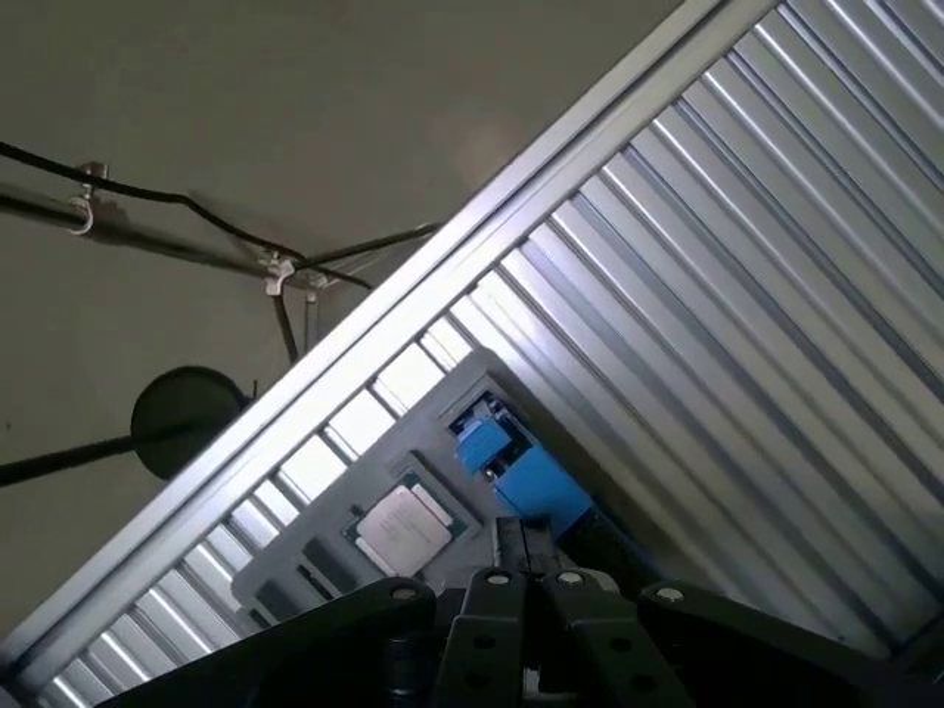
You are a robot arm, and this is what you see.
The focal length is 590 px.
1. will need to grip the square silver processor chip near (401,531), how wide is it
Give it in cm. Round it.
4 centimetres
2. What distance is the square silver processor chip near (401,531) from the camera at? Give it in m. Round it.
0.32 metres
